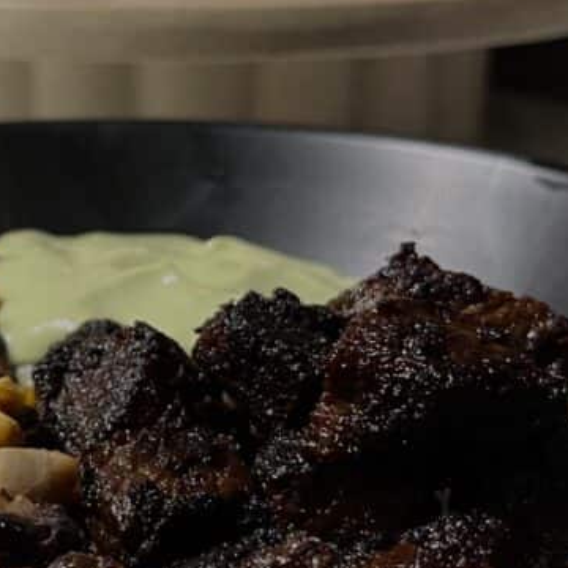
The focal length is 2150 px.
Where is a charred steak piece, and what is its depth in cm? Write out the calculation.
Position in the image: (141, 440)
Edge pixels: (81, 327), (199, 546)
Size in pixels = √((199 - 81)² + (546 - 327)²) = 249 px
True size ≈ 3.2 cm
Depth = focal length × true size / size in pixels = 2150 × 3.2 / 249 = 27.6 cm
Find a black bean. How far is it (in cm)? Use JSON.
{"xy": [19, 537], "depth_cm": 27.5}
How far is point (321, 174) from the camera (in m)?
0.375
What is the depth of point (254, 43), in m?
0.404
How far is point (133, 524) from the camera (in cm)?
26.9
